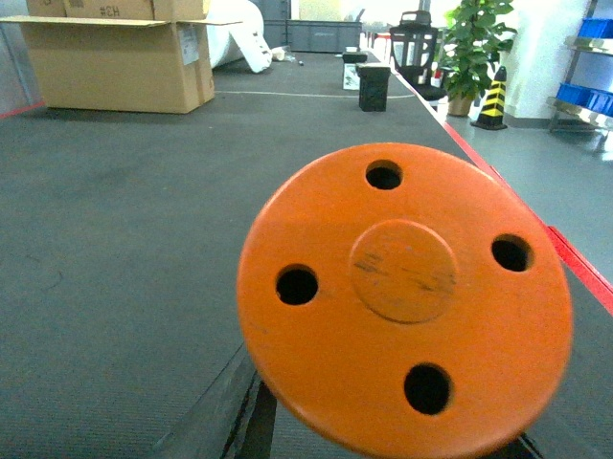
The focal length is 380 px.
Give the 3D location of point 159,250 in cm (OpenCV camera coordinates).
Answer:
(-20.9, 1.6, 52.3)

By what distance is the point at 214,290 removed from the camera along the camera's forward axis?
452 mm

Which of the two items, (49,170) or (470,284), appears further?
(49,170)

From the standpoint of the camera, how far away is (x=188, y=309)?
42.3 centimetres

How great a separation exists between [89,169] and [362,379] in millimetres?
857

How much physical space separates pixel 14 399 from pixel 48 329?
8.1 centimetres

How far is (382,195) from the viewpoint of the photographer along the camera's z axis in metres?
0.077

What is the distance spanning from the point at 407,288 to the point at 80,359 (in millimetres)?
391

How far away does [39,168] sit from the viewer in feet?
2.533

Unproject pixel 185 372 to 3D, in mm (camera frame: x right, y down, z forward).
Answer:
(-118, 124, 354)

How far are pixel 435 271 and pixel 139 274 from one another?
46.9 cm

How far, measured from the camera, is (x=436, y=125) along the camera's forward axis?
43.73 inches

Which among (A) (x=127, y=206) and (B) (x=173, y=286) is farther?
(A) (x=127, y=206)

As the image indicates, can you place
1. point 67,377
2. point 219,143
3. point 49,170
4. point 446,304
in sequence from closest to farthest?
point 446,304, point 67,377, point 49,170, point 219,143

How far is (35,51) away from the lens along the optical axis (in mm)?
1104

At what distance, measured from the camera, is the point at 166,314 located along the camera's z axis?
1.367ft

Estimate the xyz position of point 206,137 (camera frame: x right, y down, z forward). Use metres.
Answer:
(-0.270, -0.258, 0.972)

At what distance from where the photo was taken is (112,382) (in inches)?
13.51

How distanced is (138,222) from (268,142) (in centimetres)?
44.7

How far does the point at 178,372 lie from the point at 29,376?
13.3 centimetres

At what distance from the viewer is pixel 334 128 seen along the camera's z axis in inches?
42.19

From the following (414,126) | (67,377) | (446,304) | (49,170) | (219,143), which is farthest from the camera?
(414,126)

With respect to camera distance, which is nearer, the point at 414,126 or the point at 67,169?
the point at 67,169
